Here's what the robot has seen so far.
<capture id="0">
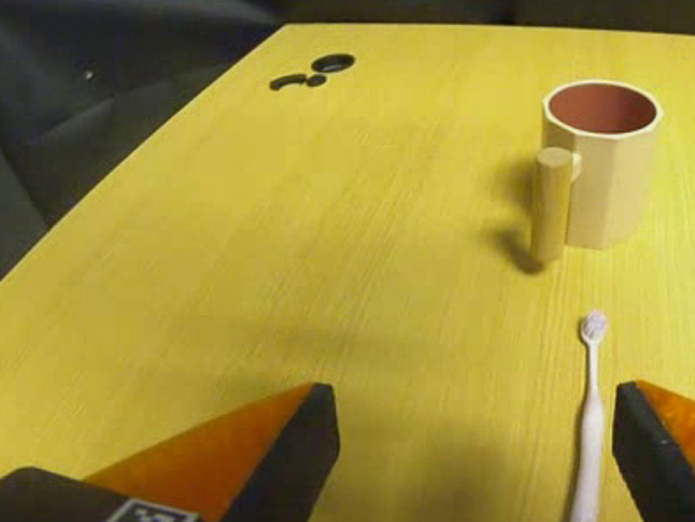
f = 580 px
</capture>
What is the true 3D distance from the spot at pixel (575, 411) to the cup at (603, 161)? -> ~16.1 cm
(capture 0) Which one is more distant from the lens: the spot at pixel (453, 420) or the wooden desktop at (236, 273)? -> the wooden desktop at (236, 273)
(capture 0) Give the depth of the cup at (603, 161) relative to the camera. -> ~29.7 cm
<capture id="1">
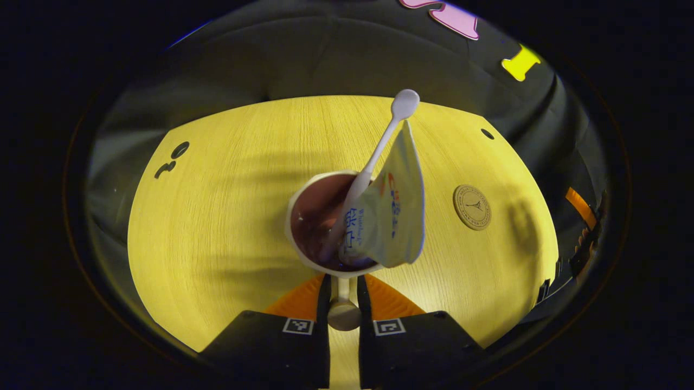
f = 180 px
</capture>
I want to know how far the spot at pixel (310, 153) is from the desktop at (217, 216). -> ~17.3 cm
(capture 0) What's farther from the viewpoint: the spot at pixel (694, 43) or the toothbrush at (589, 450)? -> the spot at pixel (694, 43)
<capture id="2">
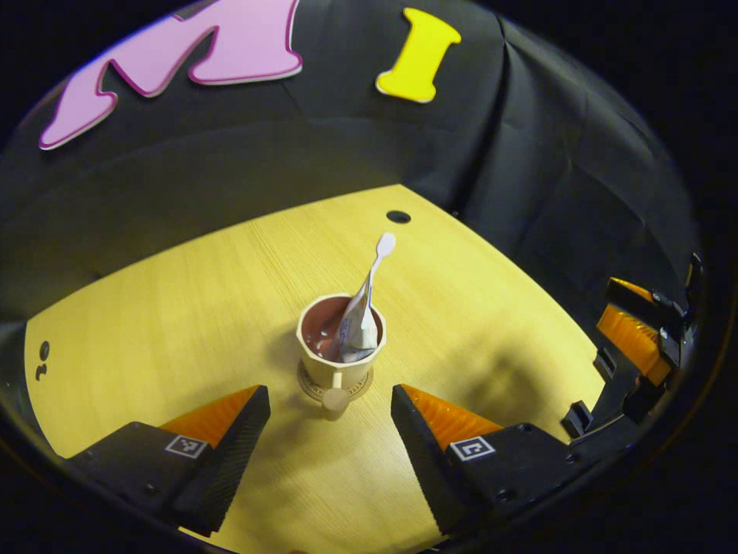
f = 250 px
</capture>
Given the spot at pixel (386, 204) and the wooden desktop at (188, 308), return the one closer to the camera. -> the wooden desktop at (188, 308)
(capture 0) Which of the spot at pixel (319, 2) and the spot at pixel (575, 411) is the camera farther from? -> the spot at pixel (319, 2)
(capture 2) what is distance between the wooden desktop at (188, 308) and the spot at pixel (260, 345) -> ~15.2 cm
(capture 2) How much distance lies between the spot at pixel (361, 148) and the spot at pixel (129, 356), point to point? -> ~61.4 cm
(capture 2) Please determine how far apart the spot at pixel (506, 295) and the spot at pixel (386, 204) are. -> ~38.0 cm
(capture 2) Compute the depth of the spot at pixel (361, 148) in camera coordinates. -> ~42.8 cm
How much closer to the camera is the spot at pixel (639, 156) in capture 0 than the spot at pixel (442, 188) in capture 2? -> 41.7 cm
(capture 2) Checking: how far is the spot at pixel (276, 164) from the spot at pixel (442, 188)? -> ~53.5 cm
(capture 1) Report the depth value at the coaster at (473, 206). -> ~23.8 cm
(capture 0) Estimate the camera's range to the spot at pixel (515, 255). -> ~35.3 cm
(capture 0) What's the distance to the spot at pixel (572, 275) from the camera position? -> ~33.2 cm
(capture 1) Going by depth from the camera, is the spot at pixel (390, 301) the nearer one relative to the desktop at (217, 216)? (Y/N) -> Y
